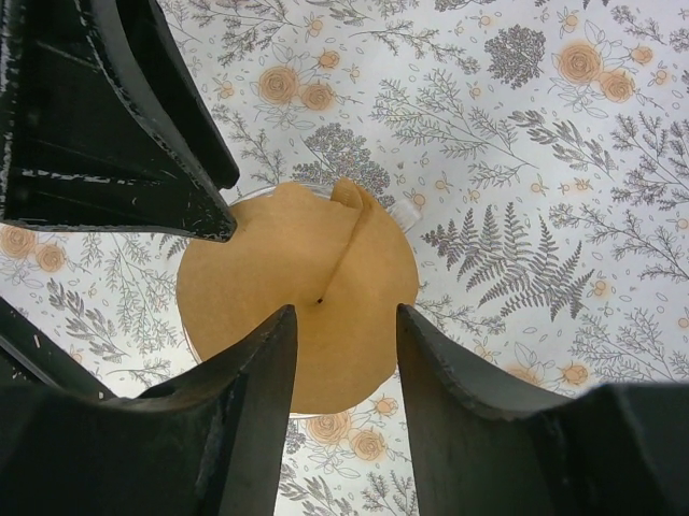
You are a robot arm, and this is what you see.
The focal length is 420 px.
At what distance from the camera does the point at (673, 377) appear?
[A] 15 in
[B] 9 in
A
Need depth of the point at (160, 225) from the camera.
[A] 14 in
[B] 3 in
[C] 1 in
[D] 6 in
D
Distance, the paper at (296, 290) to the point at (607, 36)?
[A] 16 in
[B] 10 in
A
